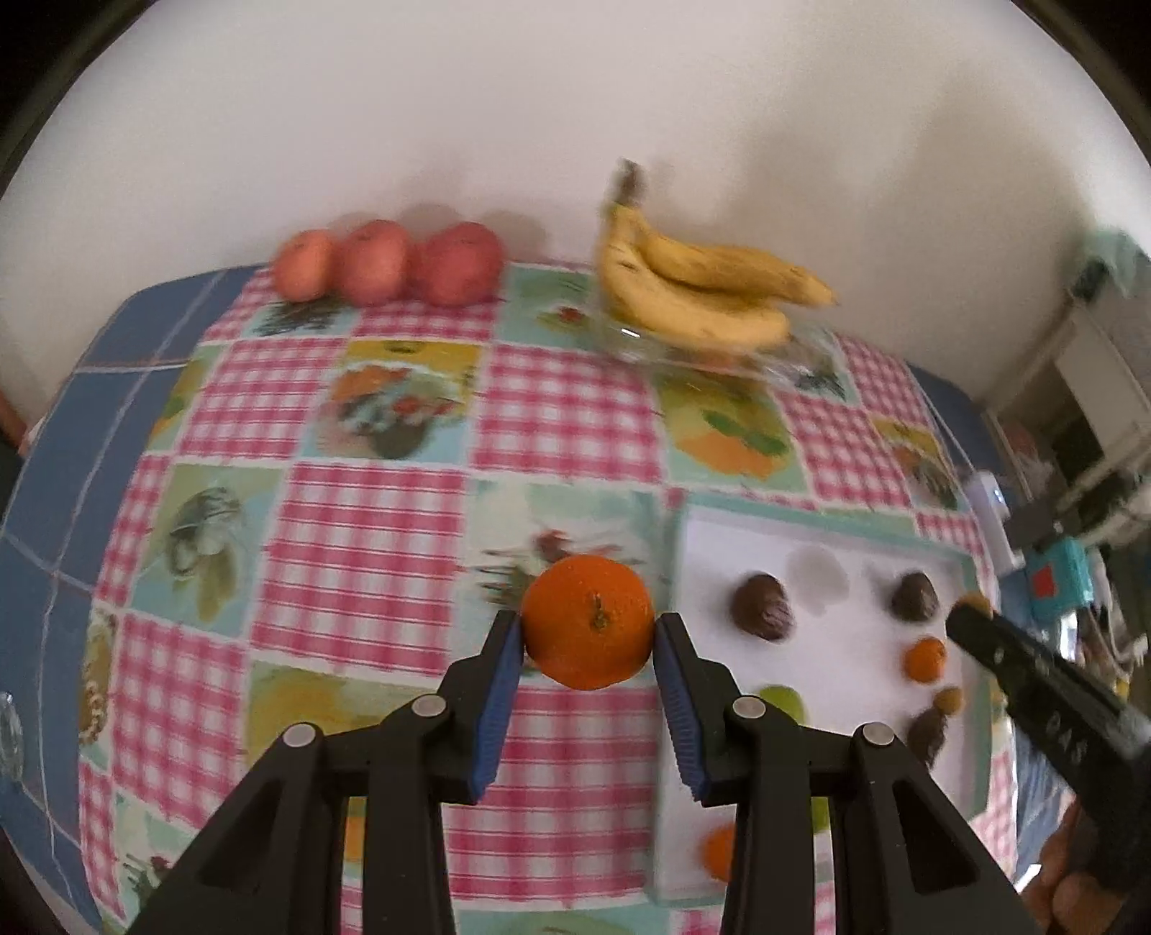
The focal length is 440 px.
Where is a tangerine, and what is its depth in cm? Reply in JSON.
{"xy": [589, 618], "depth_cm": 11.0}
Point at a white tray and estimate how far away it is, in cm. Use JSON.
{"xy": [841, 657], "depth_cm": 24.4}
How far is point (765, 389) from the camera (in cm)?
35.5
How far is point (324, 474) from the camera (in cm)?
24.6
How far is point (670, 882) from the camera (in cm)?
16.9
